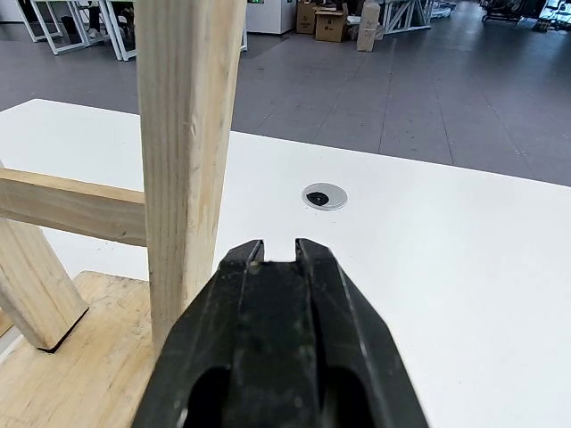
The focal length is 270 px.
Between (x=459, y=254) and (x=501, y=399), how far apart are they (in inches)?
5.32

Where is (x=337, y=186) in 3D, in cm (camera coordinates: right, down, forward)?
(7.5, -6.0, 36.3)

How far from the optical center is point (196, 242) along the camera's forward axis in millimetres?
116

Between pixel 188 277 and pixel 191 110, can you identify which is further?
pixel 188 277

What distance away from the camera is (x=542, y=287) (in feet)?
0.823

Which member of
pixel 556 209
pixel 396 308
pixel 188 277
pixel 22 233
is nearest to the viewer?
pixel 188 277

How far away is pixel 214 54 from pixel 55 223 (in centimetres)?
12.2

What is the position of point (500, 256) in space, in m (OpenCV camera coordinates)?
(0.224, 0.025, 0.278)

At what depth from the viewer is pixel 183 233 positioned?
0.345 ft

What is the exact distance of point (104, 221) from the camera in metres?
0.123

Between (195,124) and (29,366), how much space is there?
0.763ft

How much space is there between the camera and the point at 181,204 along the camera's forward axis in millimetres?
99

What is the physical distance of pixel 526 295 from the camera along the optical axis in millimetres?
246

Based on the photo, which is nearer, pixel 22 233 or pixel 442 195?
pixel 22 233

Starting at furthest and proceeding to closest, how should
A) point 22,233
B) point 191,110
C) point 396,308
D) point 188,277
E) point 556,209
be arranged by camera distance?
point 556,209 > point 396,308 > point 22,233 > point 188,277 > point 191,110

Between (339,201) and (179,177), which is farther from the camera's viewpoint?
(339,201)

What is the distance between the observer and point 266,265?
0.073 metres

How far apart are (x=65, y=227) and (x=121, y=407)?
0.120m

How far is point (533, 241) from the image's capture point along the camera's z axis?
0.957 ft

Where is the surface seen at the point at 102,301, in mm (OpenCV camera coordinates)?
(-150, 58, 227)

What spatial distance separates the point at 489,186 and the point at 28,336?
1.663 feet

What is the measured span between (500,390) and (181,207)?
0.804 ft

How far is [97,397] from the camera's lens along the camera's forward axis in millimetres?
176
